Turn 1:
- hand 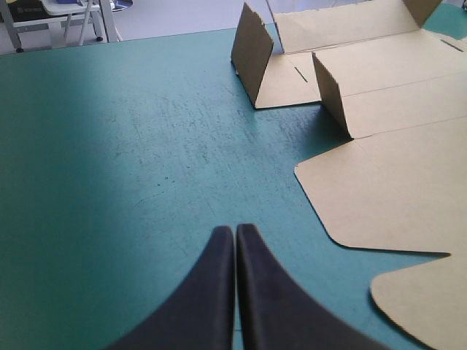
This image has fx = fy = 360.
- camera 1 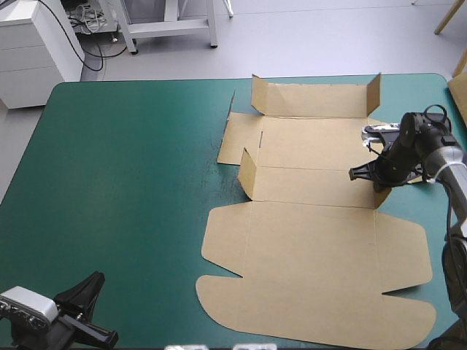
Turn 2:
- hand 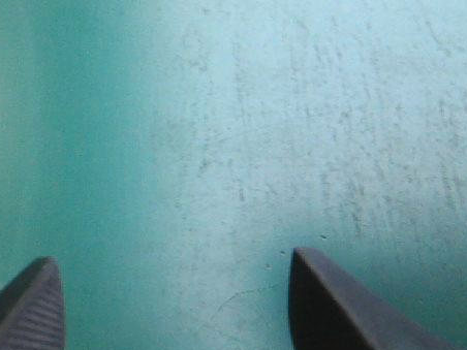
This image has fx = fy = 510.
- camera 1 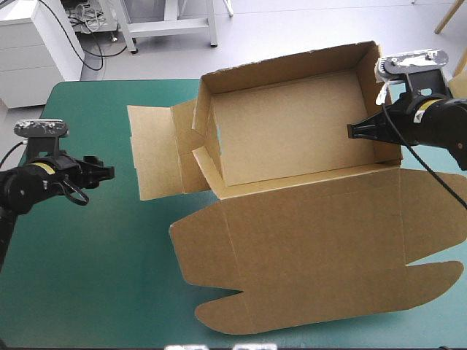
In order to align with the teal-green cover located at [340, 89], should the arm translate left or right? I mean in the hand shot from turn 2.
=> That's right.
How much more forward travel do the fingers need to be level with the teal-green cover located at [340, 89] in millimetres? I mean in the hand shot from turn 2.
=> 272 millimetres in the pointing direction.
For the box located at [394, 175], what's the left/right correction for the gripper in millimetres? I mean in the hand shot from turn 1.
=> Something like 188 millimetres to the right.
